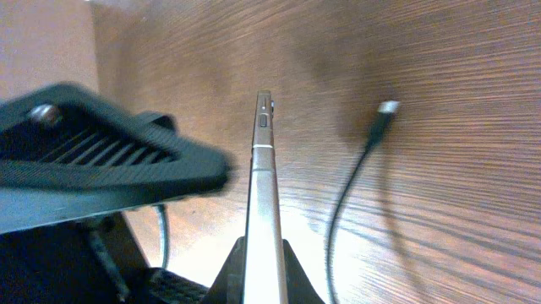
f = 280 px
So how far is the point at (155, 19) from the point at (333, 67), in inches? 13.6
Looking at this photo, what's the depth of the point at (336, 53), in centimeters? 18.9
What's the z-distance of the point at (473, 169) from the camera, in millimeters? 136
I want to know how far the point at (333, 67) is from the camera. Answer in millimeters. 192
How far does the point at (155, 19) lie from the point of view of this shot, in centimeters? 41.9
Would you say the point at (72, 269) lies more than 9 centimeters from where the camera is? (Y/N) Y
